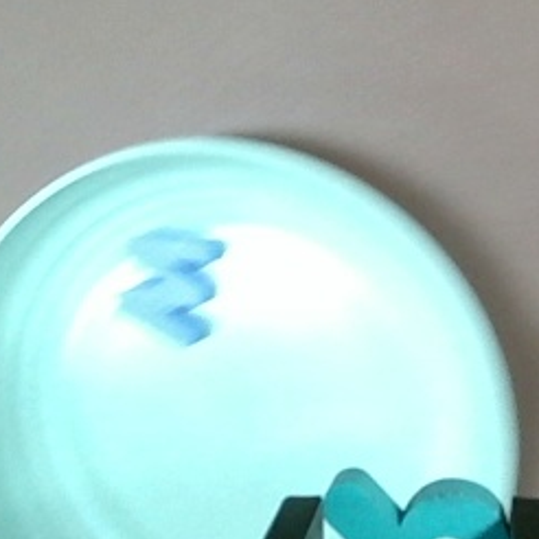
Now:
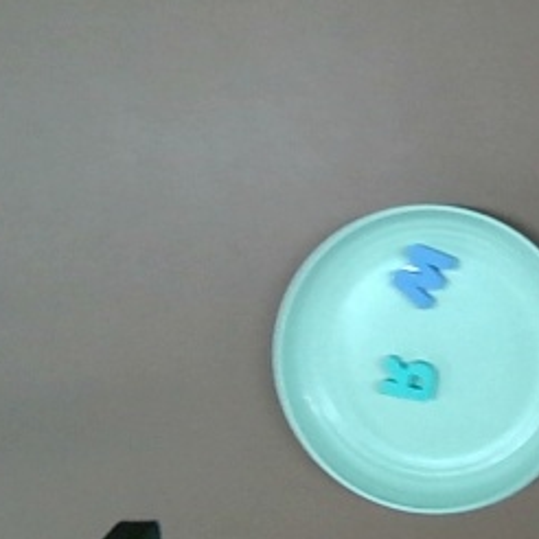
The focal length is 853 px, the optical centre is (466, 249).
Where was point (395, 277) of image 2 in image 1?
[126, 300]
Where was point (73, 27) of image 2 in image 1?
out of view
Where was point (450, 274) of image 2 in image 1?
[220, 272]
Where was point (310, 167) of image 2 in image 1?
out of view
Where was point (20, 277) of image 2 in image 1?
out of view
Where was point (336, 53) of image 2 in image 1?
out of view
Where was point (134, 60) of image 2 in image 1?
out of view
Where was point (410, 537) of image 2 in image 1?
out of view
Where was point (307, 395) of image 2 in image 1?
out of view
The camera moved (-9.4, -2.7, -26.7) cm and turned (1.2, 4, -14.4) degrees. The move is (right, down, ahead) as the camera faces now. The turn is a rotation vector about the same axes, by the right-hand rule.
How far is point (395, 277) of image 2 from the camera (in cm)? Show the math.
In image 1: (126, 300)
Lens distortion: small
Without the rotation = (126, 300) rotated by (-1.2, -4, 14.4) degrees = (51, 223)
Shift in x = 51 − 395 = -344 px
Pixels from centre = 51 − 466 = -415 px
Depth = (focal length × move right − pixels from centre × move ahead) / shift = (853 × (-9.4) − (-415) × (-26.7)) / (-344) = (-8018.2 − 11080.5) / (-344) = -19098.7 / (-344) = 55.5 cm
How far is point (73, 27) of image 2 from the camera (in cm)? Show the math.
In image 1: out of view, so can't triangulate
Estimated depth ≈ 56.3 cm
